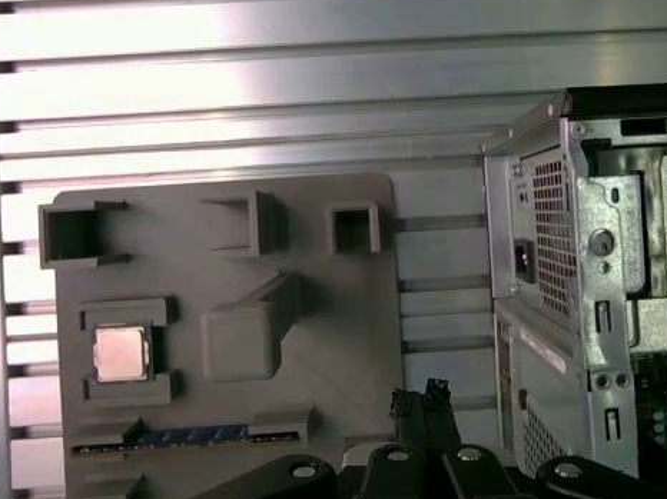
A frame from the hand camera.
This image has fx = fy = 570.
1. For a two-finger grasp, how wide is the cpu?
0.035 metres
